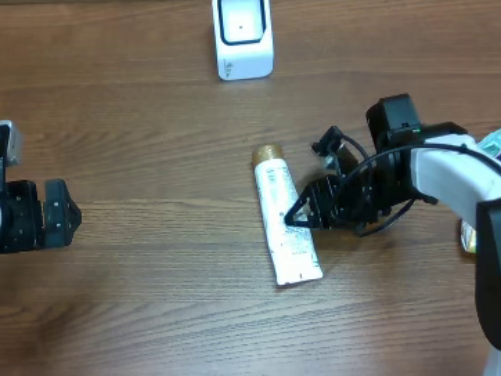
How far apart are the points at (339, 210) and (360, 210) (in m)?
0.029
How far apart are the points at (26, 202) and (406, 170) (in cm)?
40.8
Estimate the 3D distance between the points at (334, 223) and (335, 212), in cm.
1.5
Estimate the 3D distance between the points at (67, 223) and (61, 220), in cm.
0.6
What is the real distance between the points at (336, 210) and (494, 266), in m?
0.317
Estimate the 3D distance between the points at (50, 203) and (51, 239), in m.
0.035
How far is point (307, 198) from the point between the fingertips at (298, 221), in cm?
6.7
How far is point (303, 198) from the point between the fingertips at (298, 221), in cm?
6.7
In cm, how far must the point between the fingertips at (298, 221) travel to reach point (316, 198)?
8.9
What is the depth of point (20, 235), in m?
0.597
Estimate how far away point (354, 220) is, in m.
0.832
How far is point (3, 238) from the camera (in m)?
0.594
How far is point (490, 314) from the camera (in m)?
0.528
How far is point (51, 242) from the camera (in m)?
0.612
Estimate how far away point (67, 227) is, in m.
0.612
